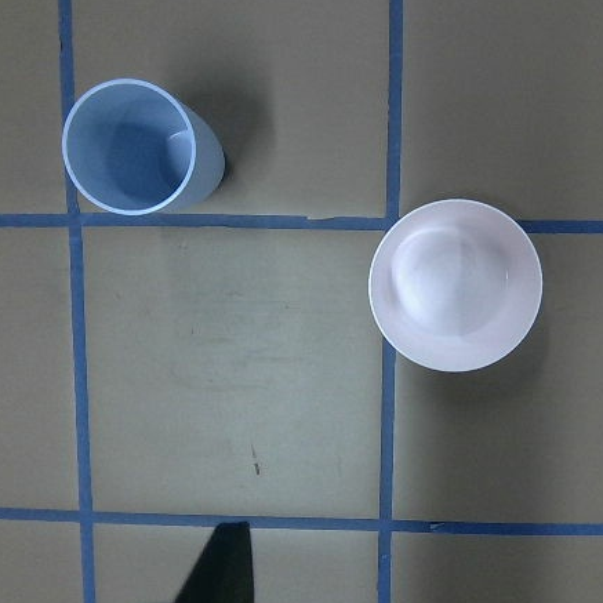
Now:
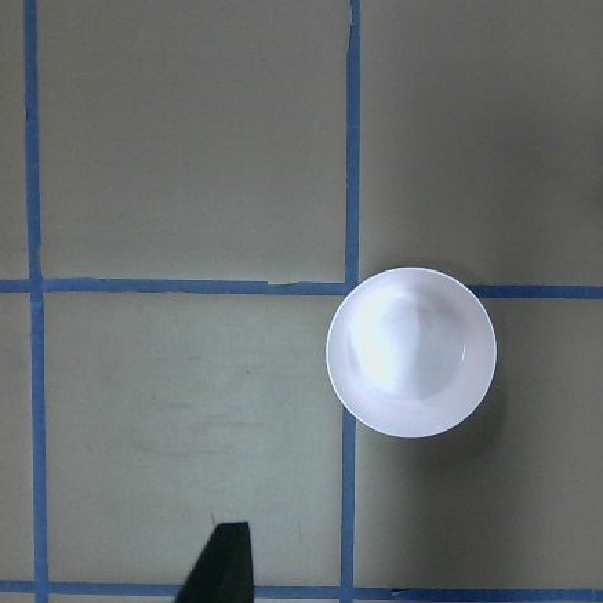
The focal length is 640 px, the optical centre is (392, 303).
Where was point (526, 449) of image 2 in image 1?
[567, 386]
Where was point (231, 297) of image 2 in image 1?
[270, 231]
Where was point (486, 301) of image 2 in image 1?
[531, 235]
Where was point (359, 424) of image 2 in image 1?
[401, 358]
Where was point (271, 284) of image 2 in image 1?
[310, 219]
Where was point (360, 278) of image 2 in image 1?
[402, 212]
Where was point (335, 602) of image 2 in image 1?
[374, 534]
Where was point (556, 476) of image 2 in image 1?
[597, 414]
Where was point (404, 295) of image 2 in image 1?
[447, 230]
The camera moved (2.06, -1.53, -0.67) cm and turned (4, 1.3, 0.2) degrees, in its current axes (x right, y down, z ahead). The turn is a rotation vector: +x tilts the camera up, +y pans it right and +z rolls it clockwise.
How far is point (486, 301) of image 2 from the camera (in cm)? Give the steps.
Match in image 1: (531, 235)
Lens distortion: small
Without the rotation = (531, 235) rotated by (-4, -1.3, -0.2) degrees = (515, 280)
Shift in x = 515 − 486 = 29 px
Pixels from centre = 515 − 392 = 123 px
Depth = (focal length × move right − pixels from centre × move ahead) ÷ shift = (640 × 2.06 − 123 × (-0.67)) ÷ 29 = (1318.4 − (-82.41)) ÷ 29 = 1400.81 ÷ 29 = 48.3 cm
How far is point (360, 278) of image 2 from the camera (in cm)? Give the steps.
Match in image 1: (402, 212)
Lens distortion: small
Without the rotation = (402, 212) rotated by (-4, -1.3, -0.2) degrees = (387, 257)
Shift in x = 387 − 360 = 27 px
Pixels from centre = 387 − 392 = -5 px
Depth = (focal length × move right − pixels from centre × move ahead) ÷ shift = (640 × 2.06 − (-5) × (-0.67)) ÷ 27 = (1318.4 − 3.35) ÷ 27 = 1315.05 ÷ 27 = 48.7 cm
